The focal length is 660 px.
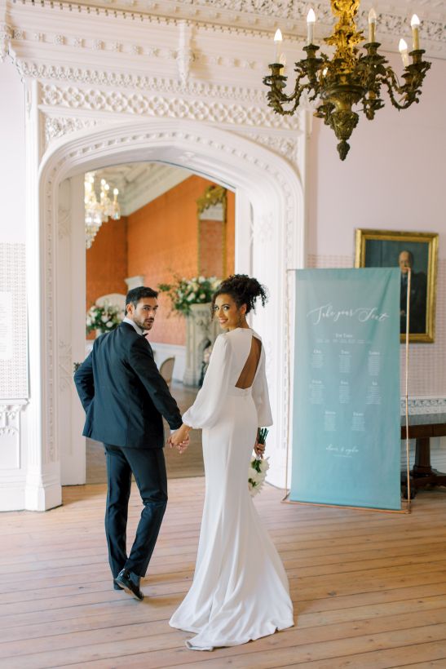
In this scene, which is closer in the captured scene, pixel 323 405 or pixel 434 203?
pixel 323 405

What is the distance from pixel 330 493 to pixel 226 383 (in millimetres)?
3062

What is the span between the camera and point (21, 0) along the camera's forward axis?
591 cm

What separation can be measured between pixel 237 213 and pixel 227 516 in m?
4.57

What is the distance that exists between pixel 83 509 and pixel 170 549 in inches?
54.4

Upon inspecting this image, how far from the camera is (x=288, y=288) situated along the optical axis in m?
6.88

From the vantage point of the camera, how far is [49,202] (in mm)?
6195

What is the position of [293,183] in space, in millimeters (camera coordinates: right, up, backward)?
(734, 1566, -6863)

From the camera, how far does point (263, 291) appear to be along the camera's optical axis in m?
3.88

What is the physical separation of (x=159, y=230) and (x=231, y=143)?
1145cm

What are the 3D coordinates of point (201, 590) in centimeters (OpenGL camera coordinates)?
(-11, -137, -356)

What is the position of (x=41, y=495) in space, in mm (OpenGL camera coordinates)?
(-1636, -1456, -5992)

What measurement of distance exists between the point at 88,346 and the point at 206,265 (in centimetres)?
369

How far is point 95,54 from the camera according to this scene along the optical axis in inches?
244

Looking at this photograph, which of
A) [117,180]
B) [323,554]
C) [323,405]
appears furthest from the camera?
[117,180]

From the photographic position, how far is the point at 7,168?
6.02 m

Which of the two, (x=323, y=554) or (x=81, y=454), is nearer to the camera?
(x=323, y=554)

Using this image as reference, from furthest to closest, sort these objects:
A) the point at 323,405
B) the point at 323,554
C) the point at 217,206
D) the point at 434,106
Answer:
the point at 217,206
the point at 434,106
the point at 323,405
the point at 323,554

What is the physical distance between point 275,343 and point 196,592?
12.1 ft

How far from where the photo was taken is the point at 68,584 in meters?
4.29

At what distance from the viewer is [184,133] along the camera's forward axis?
21.5 feet

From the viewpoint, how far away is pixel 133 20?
20.6 ft
